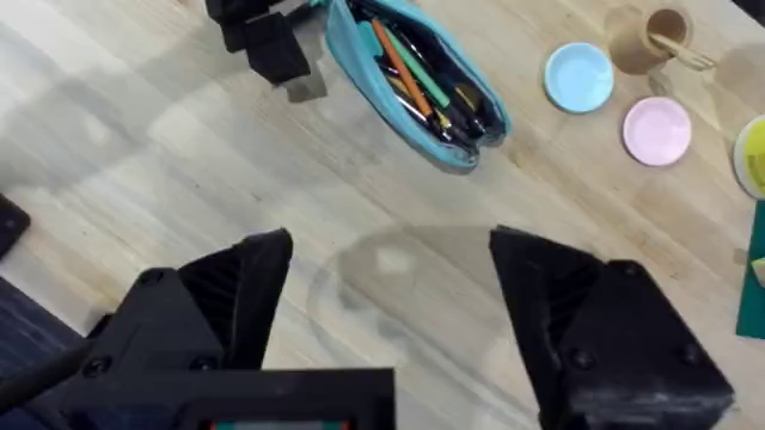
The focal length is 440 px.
How wide must the gripper open to fit around the round light-blue dish at (579, 78)?
Answer: 83mm
How wide must the gripper open to fit around the pink dish at (656, 129)?
Answer: 81mm
Tell me the distance from the viewpoint to the small wooden cup.
Answer: 468mm
For this image, determine the depth of the orange pen.
Answer: 457mm
At what distance from the camera does the round light-blue dish at (579, 78) appear?
Answer: 499mm
